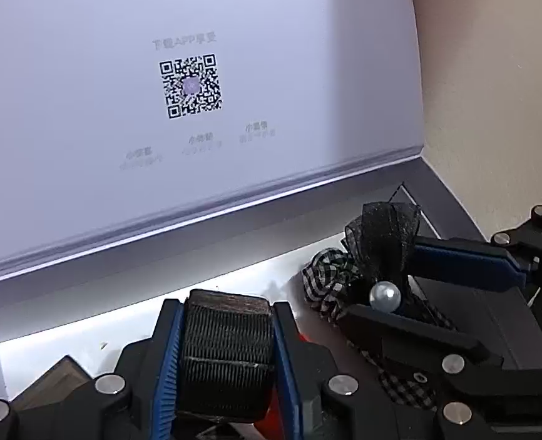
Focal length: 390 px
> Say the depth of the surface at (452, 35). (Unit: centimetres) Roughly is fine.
15 cm
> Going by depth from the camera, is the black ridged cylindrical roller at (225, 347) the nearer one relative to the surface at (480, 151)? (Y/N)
Y
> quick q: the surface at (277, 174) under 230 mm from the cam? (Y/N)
Y
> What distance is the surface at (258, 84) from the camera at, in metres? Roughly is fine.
0.13 m
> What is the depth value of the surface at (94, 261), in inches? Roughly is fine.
5 in
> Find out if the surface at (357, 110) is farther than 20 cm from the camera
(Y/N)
N
